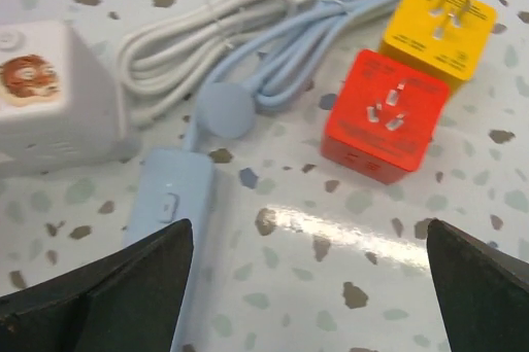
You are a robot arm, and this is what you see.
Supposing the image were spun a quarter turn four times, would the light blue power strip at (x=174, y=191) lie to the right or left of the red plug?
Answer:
Left.
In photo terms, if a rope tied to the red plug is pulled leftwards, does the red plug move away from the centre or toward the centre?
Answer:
Toward the centre.
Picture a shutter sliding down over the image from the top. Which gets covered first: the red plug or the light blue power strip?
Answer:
The red plug.
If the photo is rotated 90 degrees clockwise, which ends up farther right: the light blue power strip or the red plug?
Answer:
The red plug.
